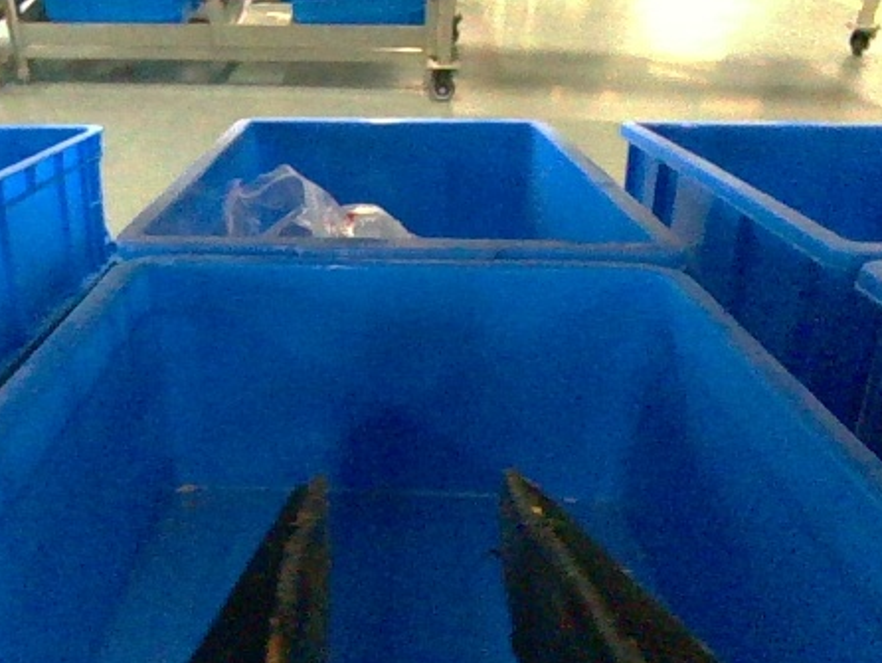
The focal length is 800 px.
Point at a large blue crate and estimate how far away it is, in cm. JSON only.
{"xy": [527, 216], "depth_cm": 86.3}
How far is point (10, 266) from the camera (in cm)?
70.2
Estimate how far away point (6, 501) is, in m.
0.292
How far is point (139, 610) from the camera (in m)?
0.419
